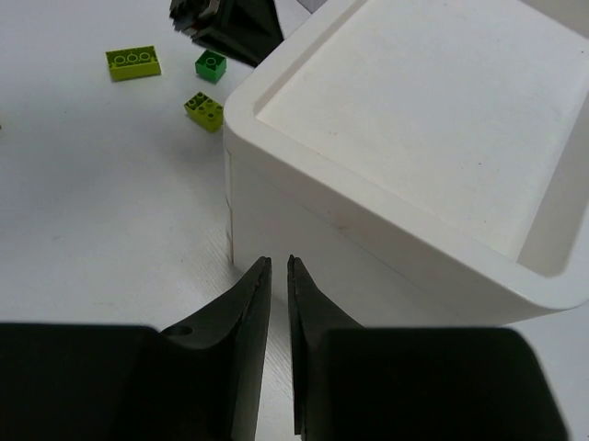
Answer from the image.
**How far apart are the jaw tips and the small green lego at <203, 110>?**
37.2 centimetres.

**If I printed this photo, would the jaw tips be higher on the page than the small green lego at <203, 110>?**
No.

